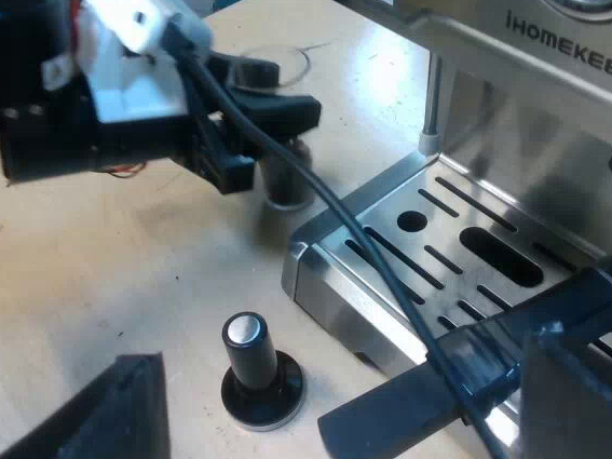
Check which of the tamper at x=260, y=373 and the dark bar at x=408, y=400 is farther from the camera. the tamper
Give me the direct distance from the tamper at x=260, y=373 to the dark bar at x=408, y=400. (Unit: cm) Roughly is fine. 16 centimetres
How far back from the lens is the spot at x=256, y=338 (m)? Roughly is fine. 0.35 metres
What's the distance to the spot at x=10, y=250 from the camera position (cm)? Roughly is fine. 51 centimetres
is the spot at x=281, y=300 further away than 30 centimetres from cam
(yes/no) yes
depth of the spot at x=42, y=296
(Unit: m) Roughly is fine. 0.48 metres
